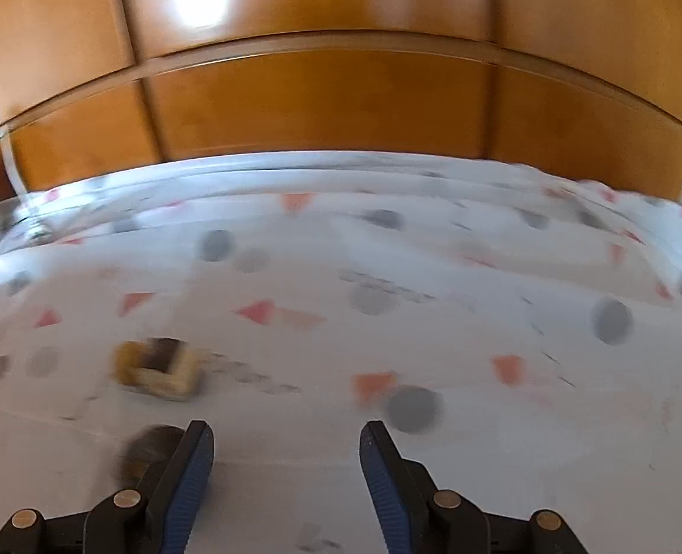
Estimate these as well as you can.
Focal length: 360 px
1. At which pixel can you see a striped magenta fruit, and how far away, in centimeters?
Not found.
2. Let me know the depth of the tablecloth at (469, 334). Measure in centimeters. Number only.
22.1
